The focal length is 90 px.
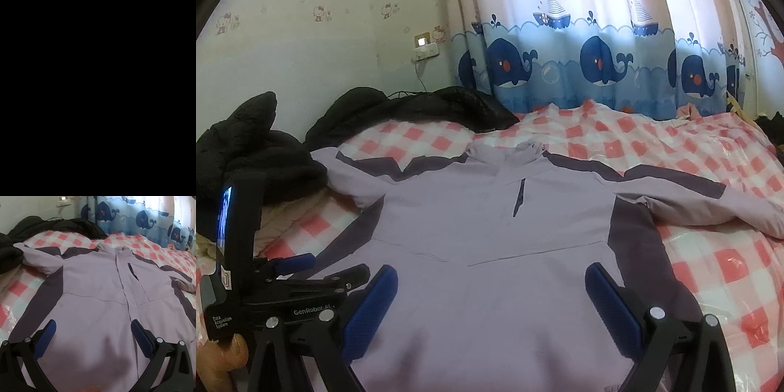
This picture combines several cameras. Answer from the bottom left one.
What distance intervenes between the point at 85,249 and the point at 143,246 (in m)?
0.457

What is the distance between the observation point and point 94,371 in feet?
0.396

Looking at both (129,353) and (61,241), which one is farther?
(61,241)

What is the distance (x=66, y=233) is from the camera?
518 millimetres

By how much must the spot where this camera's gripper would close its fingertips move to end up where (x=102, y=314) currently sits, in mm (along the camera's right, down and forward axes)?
(18, 12, 80)

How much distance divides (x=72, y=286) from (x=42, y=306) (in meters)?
0.106

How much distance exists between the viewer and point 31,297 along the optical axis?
0.240m

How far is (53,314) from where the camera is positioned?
19.7cm

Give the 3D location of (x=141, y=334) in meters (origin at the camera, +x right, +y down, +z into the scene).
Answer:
(0.046, 0.042, 0.083)

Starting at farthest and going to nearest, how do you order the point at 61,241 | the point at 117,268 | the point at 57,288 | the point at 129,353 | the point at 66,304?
the point at 61,241 → the point at 117,268 → the point at 57,288 → the point at 66,304 → the point at 129,353

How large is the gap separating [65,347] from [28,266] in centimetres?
33.6

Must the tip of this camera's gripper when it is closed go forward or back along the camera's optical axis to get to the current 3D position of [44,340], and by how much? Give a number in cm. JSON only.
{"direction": "back", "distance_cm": 5.4}

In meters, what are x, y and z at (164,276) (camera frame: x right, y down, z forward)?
(0.287, -0.075, 0.322)

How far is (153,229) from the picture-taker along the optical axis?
2.319 feet

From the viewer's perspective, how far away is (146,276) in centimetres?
33.3

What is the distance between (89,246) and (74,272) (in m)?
0.325

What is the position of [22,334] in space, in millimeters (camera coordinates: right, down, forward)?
(-169, 91, 143)

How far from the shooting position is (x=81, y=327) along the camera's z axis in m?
0.182

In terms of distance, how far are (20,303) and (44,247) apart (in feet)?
1.000

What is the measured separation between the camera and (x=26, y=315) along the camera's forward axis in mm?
182

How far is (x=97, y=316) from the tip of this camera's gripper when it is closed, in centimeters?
7.9

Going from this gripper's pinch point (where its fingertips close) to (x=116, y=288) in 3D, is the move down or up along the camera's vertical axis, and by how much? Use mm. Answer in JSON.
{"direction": "up", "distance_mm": 52}

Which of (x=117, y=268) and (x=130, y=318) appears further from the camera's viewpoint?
(x=117, y=268)

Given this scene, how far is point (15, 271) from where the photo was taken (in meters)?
0.233

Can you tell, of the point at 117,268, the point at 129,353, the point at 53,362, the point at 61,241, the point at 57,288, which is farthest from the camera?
the point at 61,241

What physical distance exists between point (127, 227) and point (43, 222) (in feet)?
2.528

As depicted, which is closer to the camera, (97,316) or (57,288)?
(97,316)
